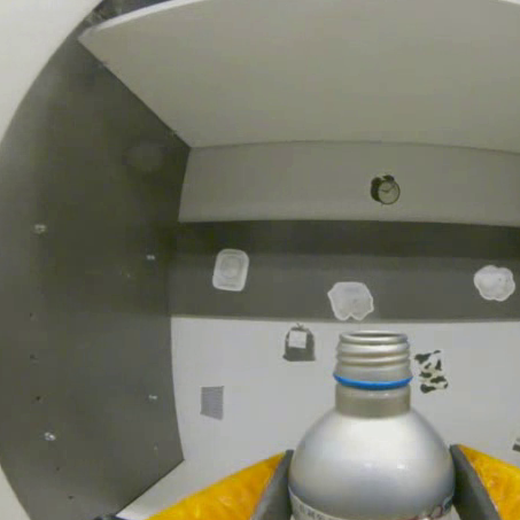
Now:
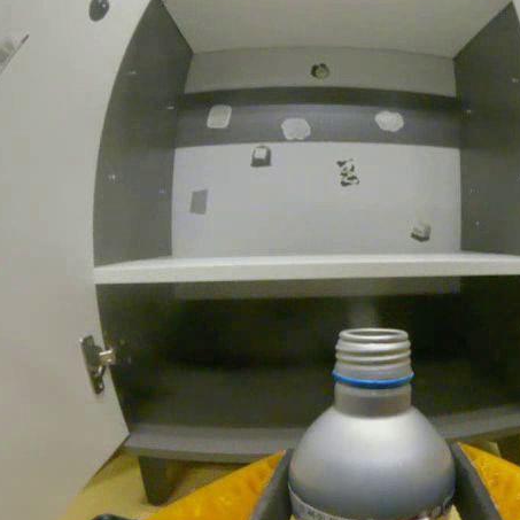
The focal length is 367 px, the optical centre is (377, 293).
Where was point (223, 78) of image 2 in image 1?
[235, 198]
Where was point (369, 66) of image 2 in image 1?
[461, 183]
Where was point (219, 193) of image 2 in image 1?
[240, 392]
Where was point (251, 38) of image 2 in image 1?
[274, 131]
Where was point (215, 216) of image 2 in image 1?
[235, 421]
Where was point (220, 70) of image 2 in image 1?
[230, 183]
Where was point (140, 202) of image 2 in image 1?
[113, 435]
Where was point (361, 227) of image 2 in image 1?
hidden
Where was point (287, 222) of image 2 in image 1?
hidden
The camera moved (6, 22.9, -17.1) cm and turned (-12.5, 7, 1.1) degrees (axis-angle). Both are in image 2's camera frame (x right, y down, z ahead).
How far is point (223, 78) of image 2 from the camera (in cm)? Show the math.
Same point in image 1: (235, 198)
Lens distortion: too large to triangulate
Depth ≈ 48.4 cm
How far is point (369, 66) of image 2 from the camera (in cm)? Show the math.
Same point in image 1: (461, 183)
Lens distortion: too large to triangulate
Depth ≈ 53.1 cm
